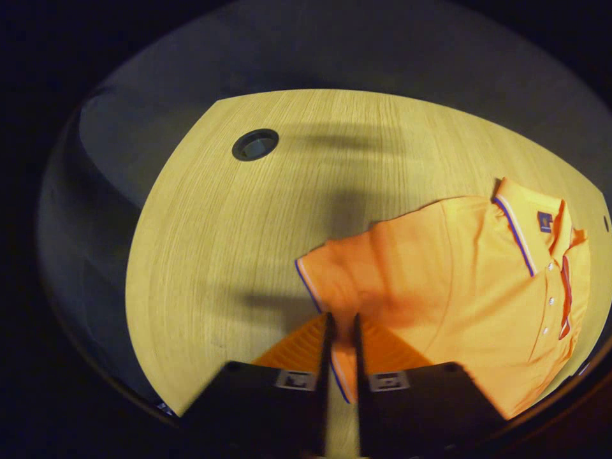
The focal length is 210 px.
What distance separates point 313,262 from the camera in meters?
0.153

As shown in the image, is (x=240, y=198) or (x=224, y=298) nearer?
(x=224, y=298)

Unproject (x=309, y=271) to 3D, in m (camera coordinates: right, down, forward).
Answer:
(0.002, 0.036, 0.151)

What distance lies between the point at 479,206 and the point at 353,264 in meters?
0.138

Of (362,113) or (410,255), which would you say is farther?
(362,113)

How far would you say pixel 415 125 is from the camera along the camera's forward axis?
0.602ft

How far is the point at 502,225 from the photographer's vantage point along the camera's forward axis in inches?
4.99

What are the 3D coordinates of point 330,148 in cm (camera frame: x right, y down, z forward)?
(2.1, -9.1, 18.7)

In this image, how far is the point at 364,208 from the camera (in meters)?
0.162

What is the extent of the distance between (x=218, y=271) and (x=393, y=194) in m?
0.169

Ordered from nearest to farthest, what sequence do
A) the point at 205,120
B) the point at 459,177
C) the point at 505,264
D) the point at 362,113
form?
1. the point at 505,264
2. the point at 459,177
3. the point at 362,113
4. the point at 205,120

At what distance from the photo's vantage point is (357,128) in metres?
0.192

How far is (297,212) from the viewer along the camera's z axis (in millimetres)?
169

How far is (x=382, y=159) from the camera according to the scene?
0.174m

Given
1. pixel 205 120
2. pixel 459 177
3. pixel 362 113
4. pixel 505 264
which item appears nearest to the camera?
pixel 505 264

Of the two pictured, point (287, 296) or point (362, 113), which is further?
point (362, 113)

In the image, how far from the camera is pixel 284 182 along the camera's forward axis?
18.1 cm

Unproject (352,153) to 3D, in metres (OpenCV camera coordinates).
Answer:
(0.042, -0.083, 0.181)

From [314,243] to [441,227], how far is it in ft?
0.353

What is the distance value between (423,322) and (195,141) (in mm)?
345

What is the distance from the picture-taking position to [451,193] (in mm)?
152

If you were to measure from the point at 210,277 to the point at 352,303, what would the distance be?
12.2 cm

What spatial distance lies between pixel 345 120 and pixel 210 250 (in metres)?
0.206
